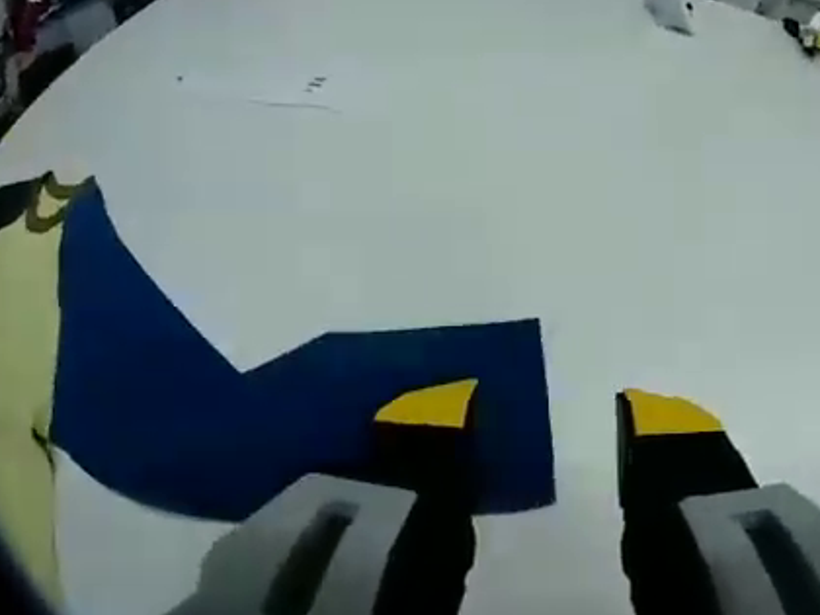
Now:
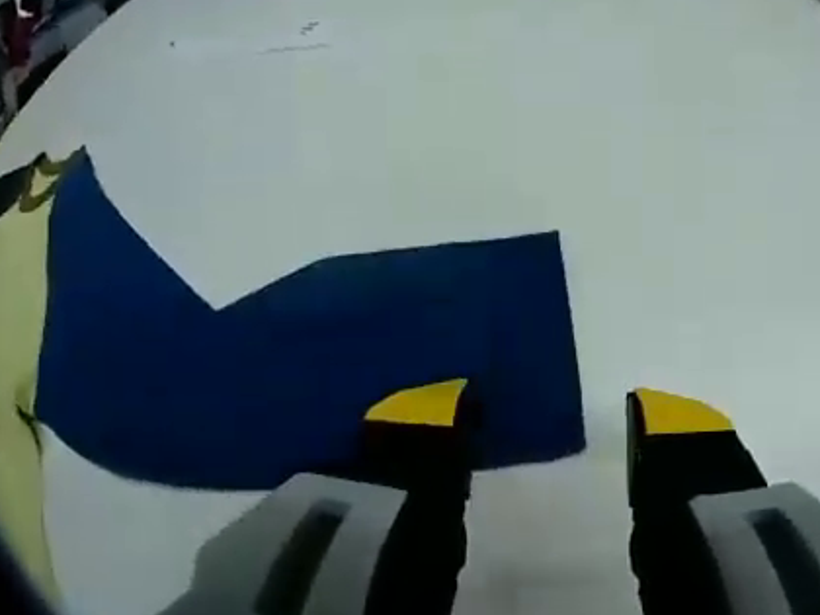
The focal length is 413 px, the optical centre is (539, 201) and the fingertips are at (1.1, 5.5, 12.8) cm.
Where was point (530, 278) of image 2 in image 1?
[514, 357]
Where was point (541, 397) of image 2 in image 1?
[522, 459]
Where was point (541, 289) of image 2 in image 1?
[524, 367]
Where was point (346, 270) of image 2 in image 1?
[351, 346]
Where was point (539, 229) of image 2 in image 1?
[523, 315]
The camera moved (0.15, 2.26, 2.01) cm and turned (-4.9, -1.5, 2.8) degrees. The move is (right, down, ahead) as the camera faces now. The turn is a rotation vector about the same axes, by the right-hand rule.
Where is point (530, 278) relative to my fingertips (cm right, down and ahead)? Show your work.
Match in image 1: (514, 357)
Lens distortion: too large to triangulate
Depth: about 15.6 cm
Right of the camera = (x - centre x) * depth / focal length = (530 - 539) * 15.6 / 413 = -0.3 cm
Down from the camera = (y - centre y) * depth / focal length = (278 - 201) * 15.6 / 413 = 2.9 cm
Offset = (right, down, depth) - fingertips = (-0.3, 2.9, 15.6) - (1.1, 5.5, 12.8) = (-1.4, -2.6, 2.8) cm
Between the fingers? no
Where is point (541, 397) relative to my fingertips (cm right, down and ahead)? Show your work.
Match in image 1: (522, 459)
Lens distortion: too large to triangulate
Depth: about 12.8 cm
Right of the camera: about 0.1 cm
Down from the camera: about 6.6 cm
Offset = (right, down, depth) - fingertips = (0.1, 6.6, 12.8) - (1.1, 5.5, 12.8) = (-1.0, 1.1, 0.0) cm
Between the fingers? maybe
